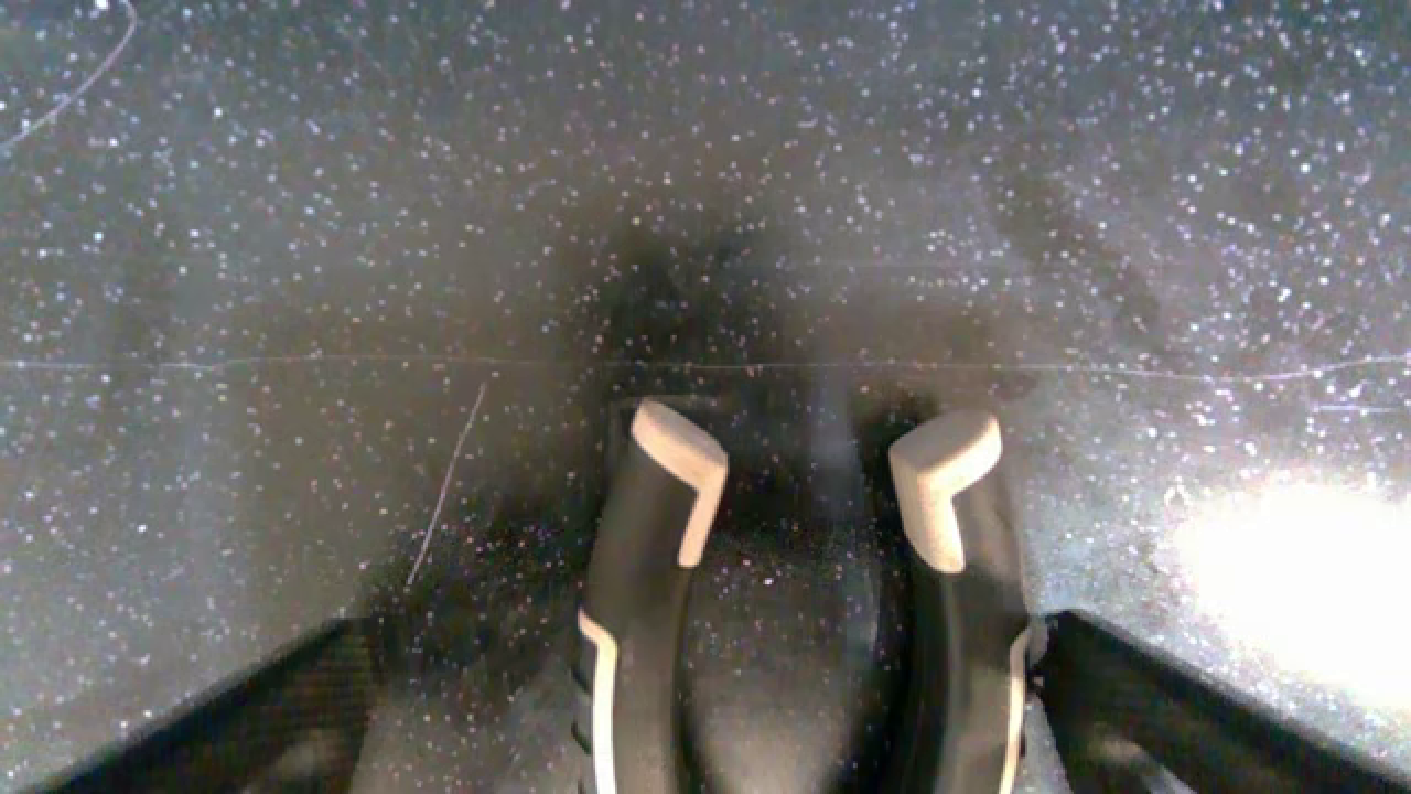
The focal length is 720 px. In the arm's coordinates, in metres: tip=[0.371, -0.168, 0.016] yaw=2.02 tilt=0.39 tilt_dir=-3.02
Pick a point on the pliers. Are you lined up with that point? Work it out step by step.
Pliers: at (644, 596)
Going straight down, the gripper lands at: (692, 663)
Error right in the image ≈ -0.006 m
Error up in the image ≈ 0.014 m
Image right, in the arm's axes = (cos(yaw), sin(yaw)) = (cos(2.02), sin(2.02)) = (-0.434, 0.901)
Image up, in the arm's axes = (-sin(yaw), cos(yaw)) = (-0.901, -0.434)
Move = error right * image right + error up * image up = -0.006 * (-0.434, 0.901) + 0.014 * (-0.901, -0.434) = (-0.010, -0.011) m
New position = tip + move = (0.371, -0.168) + (-0.010, -0.011) = (0.361, -0.179) m
Length of the move = sqrt((-0.010)^2 + (-0.011)^2) = 0.015 m
Lined up (within 0.02 m)? 0.015 < 0.02, so yes
